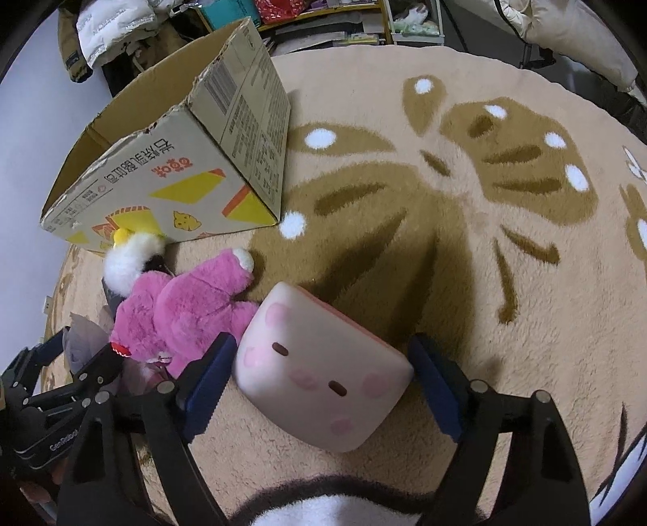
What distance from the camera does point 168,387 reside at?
6.7 cm

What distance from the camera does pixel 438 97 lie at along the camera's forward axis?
0.546ft

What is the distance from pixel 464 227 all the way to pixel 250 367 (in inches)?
5.55

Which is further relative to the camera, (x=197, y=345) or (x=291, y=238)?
(x=291, y=238)

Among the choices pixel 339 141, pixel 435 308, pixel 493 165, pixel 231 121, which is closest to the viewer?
pixel 231 121

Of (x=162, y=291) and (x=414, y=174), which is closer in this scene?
(x=162, y=291)

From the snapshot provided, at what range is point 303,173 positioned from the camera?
0.184m

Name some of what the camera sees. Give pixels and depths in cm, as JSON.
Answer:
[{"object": "black-and-white plush", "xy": [128, 265], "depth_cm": 14.3}, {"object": "pink plush", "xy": [182, 312], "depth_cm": 11.9}, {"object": "open cardboard box", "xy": [170, 162], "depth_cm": 10.0}, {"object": "beige rug", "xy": [445, 243], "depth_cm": 13.6}, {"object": "pale pink roll-shaped cushion", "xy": [324, 372], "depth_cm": 8.7}]

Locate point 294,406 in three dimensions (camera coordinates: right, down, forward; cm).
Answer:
(-1.1, 5.3, 8.5)

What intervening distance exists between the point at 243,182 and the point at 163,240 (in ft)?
0.339

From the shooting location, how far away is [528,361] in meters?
0.098

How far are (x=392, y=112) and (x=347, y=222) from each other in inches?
4.91

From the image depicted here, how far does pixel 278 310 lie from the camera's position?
95mm

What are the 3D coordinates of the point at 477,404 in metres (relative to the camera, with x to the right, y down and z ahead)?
(0.050, 0.044, 0.060)

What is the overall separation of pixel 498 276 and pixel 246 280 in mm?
150

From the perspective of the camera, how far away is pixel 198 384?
2.83 inches

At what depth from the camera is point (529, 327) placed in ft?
0.338

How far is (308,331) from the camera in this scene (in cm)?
9.1
